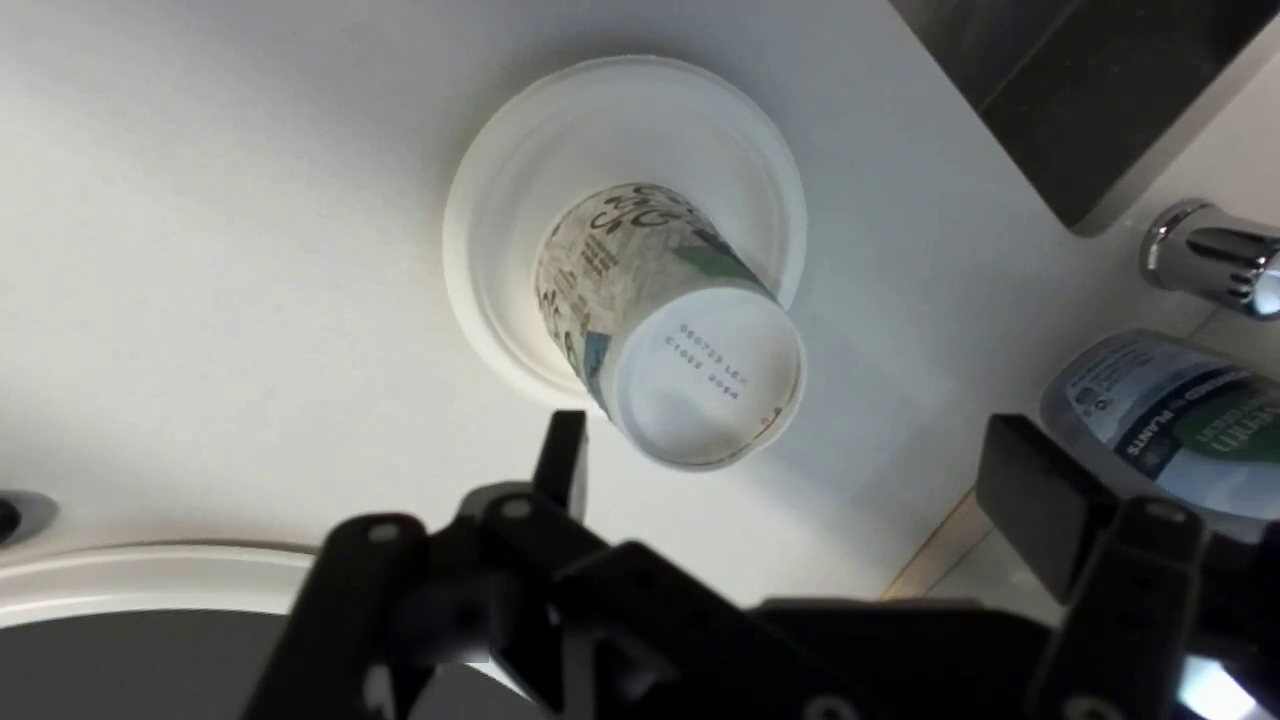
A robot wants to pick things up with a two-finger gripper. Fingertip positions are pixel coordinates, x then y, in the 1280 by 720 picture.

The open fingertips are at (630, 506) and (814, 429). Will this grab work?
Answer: No

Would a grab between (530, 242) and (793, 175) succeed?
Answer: No

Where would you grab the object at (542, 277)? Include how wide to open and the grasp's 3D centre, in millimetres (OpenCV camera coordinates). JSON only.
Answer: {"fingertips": [[547, 373], [786, 275]], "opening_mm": 85, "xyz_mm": [8, -13, 240]}

